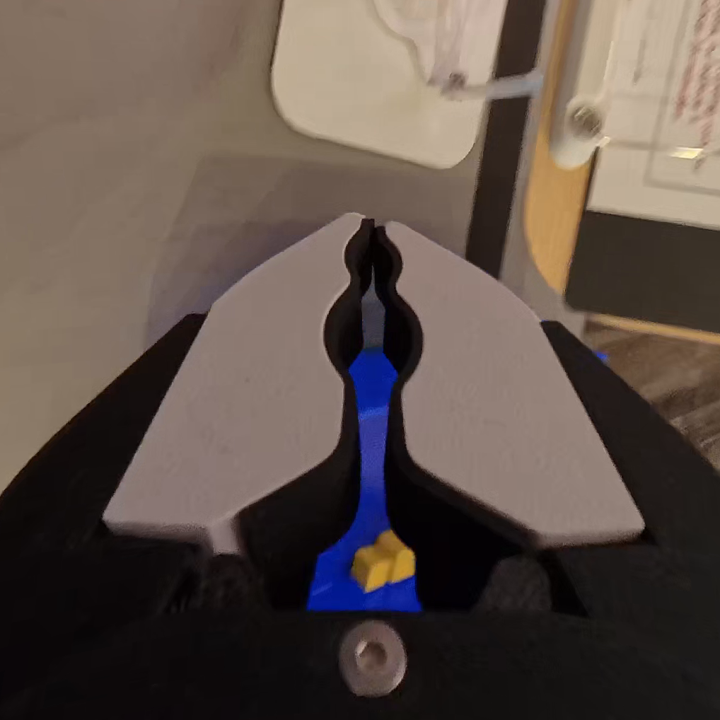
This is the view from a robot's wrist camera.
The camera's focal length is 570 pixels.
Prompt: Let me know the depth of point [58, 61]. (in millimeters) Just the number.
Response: 237

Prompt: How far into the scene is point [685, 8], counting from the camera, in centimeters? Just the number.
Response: 18.8

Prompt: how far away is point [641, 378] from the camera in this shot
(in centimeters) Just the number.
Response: 253.8

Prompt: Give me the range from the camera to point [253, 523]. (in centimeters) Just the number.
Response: 7.0

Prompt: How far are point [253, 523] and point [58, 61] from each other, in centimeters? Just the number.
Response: 25.7

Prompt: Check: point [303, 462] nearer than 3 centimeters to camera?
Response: No

